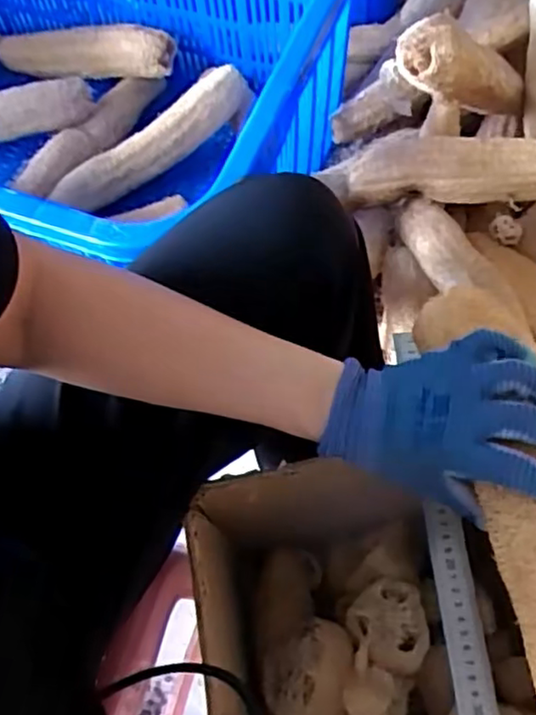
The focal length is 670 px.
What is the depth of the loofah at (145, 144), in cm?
97.9
